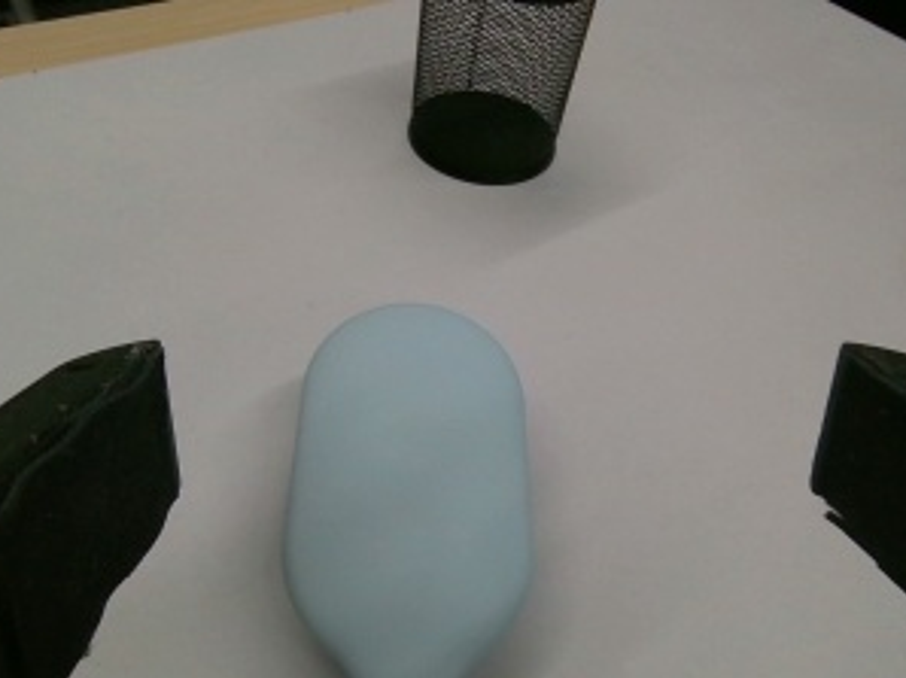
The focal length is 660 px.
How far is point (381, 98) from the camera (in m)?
0.387
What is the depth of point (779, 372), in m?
0.291
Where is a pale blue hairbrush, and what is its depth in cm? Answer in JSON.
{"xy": [405, 487], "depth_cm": 19.2}
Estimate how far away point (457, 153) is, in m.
0.338
